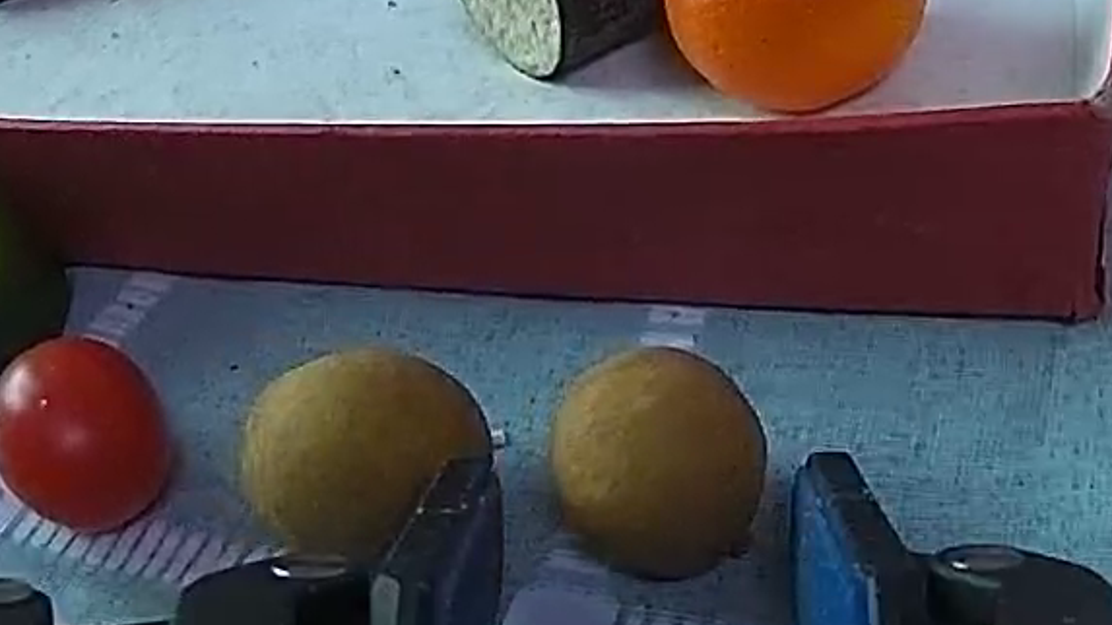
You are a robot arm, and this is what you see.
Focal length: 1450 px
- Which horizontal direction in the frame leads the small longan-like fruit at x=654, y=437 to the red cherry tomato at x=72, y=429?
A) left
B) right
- A
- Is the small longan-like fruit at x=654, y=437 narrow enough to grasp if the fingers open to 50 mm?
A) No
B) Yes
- B
